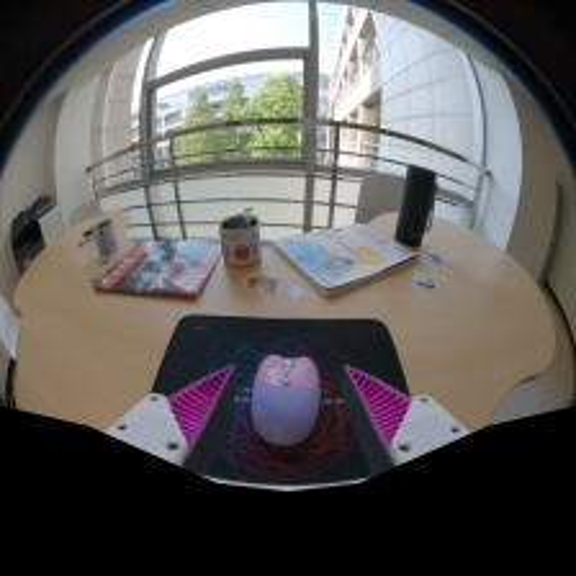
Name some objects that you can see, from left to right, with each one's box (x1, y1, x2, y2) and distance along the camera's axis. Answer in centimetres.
small can: [93, 221, 118, 255]; 45.2 cm
red magazine: [95, 239, 221, 296]; 40.9 cm
black mouse pad: [152, 316, 409, 486]; 26.7 cm
green potted plant: [219, 208, 262, 270]; 36.2 cm
pink computer mouse: [252, 355, 321, 445]; 18.9 cm
small sticker: [288, 285, 306, 301]; 36.5 cm
white chair: [355, 175, 404, 224]; 110.1 cm
black cylindrical bottle: [396, 165, 437, 247]; 43.4 cm
small sticker: [414, 273, 435, 288]; 40.5 cm
small sticker: [435, 267, 453, 283]; 42.6 cm

